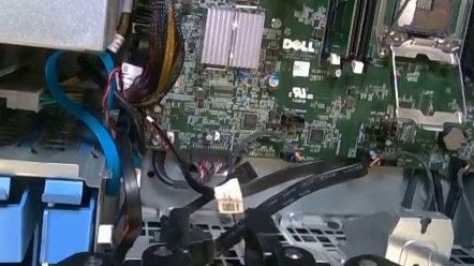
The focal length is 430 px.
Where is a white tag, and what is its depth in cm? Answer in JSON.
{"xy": [227, 198], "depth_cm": 21.5}
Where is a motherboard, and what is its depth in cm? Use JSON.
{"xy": [270, 47], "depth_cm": 32.4}
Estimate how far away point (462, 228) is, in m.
0.372
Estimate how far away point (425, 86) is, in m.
0.349
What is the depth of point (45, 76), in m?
0.238
